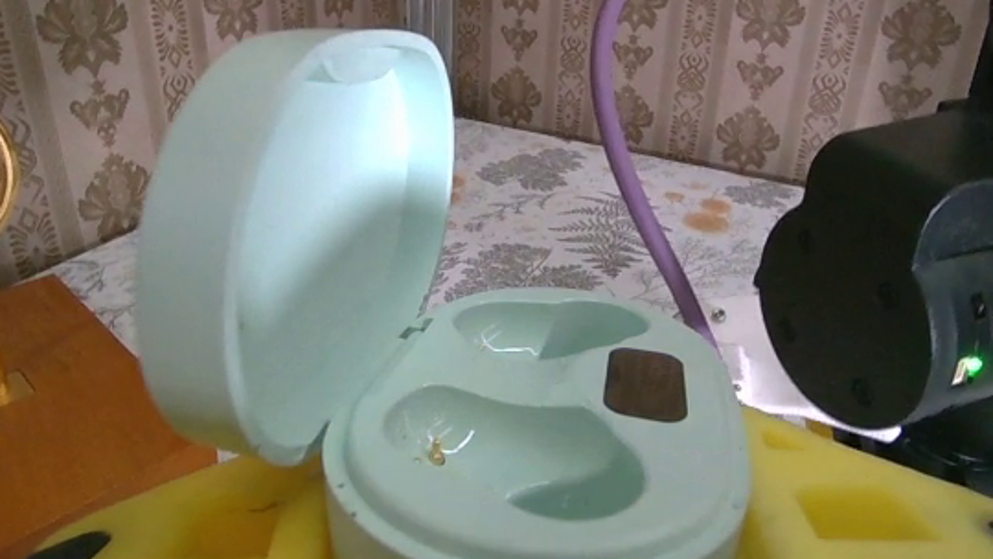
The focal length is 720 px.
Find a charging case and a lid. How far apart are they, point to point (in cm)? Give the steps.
Charging case: pixel (536, 462), depth ~ 6.9 cm
Lid: pixel (291, 232), depth ~ 7.4 cm
Offset across the image ~ 3.3 cm
Depth offset = 7.4 - 6.9 = 0.5 cm
Distance = sqrt(offset across the image**2 + depth offset**2) = sqrt(3.3**2 + 0.5**2) = 3.3 cm
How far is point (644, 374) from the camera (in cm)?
7.7
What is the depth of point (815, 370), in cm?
18.3
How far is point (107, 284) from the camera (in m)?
0.489
